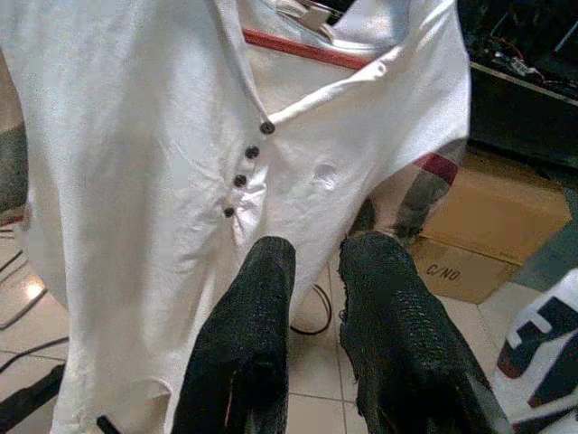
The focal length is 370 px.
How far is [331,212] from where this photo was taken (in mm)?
347

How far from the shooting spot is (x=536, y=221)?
3.282 feet

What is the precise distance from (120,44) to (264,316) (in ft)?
0.701

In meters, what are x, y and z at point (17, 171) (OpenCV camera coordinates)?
(-0.190, -0.030, 0.259)

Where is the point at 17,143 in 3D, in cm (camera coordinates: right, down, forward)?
(-18.3, -4.7, 24.8)

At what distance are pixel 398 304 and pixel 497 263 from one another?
1.229 meters

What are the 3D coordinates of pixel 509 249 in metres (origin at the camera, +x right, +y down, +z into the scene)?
(0.650, 0.105, 1.076)

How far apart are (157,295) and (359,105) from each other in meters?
0.259

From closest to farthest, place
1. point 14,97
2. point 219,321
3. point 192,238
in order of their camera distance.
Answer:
point 219,321
point 14,97
point 192,238

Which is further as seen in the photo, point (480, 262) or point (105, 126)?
point (480, 262)

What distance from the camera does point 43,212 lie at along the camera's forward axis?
28.4 cm

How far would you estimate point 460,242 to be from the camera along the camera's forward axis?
1.078 meters

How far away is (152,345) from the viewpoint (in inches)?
16.41

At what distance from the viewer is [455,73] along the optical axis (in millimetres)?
284

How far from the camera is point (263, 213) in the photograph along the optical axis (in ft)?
1.094

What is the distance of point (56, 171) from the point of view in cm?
25.5

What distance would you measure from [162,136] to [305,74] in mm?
113

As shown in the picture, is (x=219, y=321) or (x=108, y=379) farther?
(x=108, y=379)

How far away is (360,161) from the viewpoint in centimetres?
31.6

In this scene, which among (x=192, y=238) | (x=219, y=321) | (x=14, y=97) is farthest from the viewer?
(x=192, y=238)

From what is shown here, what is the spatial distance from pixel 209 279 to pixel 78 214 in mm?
137

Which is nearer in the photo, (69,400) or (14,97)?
(14,97)

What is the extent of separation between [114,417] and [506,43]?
1.125 meters
